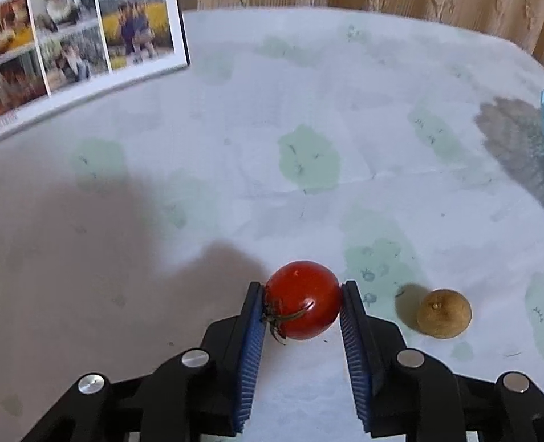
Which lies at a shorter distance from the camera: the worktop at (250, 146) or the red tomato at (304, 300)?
red tomato
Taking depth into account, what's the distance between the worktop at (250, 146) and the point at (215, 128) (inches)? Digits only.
1.4
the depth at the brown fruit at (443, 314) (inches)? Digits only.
6.0
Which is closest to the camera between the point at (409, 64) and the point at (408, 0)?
point at (409, 64)
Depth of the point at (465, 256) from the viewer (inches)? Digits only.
7.7
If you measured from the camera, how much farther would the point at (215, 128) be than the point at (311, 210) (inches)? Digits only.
1.9
